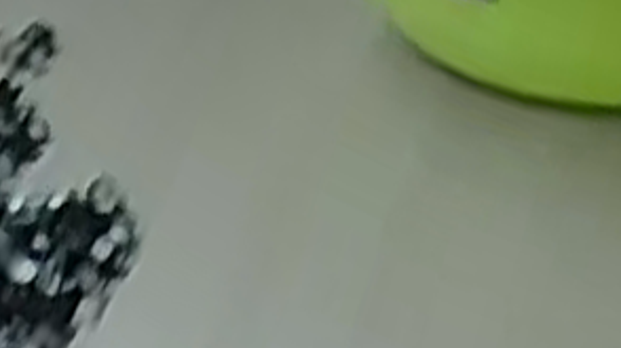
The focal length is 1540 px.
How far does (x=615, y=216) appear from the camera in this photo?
2.351 ft

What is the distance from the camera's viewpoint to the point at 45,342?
526 mm

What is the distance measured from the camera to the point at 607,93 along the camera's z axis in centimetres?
74.4

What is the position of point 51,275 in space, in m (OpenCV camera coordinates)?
(-0.094, 0.037, 0.565)

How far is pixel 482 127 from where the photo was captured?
2.310 feet

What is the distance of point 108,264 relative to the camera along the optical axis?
59.3 cm

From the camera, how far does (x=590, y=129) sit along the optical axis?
0.675 meters

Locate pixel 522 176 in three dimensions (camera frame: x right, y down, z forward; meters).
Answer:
(0.099, 0.001, 0.717)

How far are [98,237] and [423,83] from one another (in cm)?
18.1

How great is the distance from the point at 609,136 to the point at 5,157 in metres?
0.262

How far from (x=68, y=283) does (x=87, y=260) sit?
0.046ft

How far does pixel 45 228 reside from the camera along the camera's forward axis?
59.8cm

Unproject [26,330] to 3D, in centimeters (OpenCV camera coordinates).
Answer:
(-9.8, 5.4, 53.6)

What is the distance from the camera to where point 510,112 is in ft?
2.261

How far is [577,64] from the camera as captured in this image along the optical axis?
0.721 m
